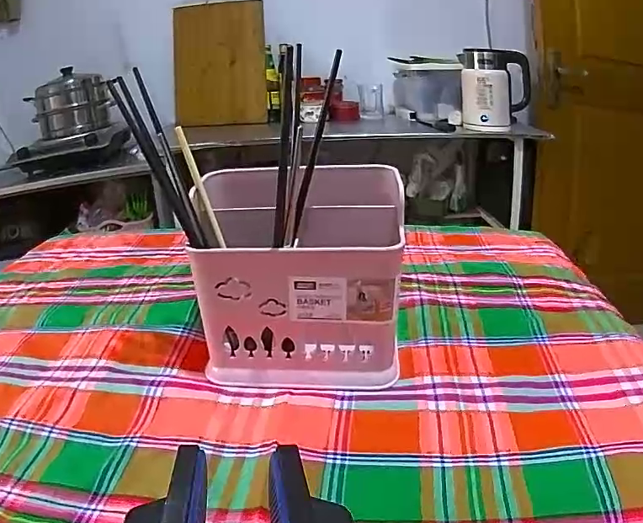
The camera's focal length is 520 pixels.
(1) Can you measure the spot at pixel (564, 105) to the spot at pixel (262, 40) in m? Return JSON.
Solution: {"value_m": 1.01}
(2) Estimate depth: the spot at pixel (348, 191). (Unit: m) Return JSON.
Solution: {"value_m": 0.41}
(3) The spot at pixel (564, 105) — depth in m? Return JSON.
Solution: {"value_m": 1.49}
(4) For the spot at pixel (262, 40) and the spot at pixel (546, 361), whose distance to the camera is larger? Return JSON.
Solution: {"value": "spot at pixel (262, 40)"}
(5) How far is the spot at pixel (636, 502) from where the picture was taken in m? Return JSON.
Solution: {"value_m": 0.24}
(6) Check: the spot at pixel (92, 117) nearer than 0.7 m to camera? Return JSON.
Solution: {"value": false}
(7) At what distance from the camera does the spot at pixel (151, 184) appear in m? Return JSON.
Solution: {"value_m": 1.44}
